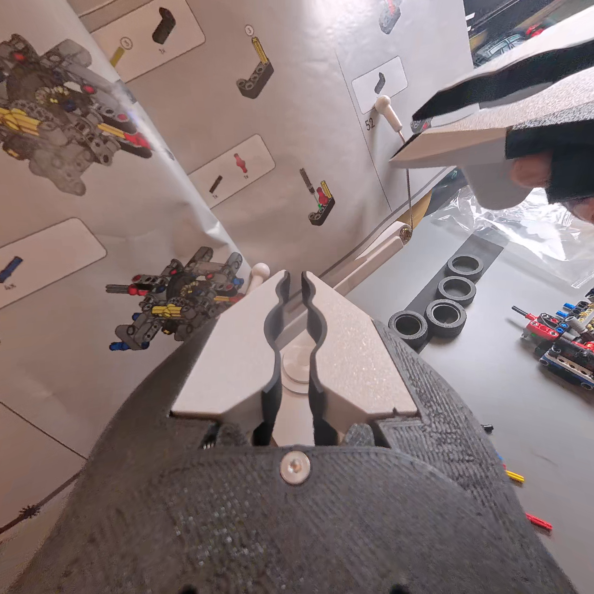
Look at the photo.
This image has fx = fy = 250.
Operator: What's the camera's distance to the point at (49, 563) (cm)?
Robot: roughly 4.1cm
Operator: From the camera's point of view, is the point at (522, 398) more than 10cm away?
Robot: yes
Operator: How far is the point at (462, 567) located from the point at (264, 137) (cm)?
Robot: roughly 16.9cm
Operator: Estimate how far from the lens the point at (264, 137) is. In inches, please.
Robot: roughly 5.4in
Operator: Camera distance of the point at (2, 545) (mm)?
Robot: roughly 276mm
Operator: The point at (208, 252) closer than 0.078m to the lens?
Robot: no
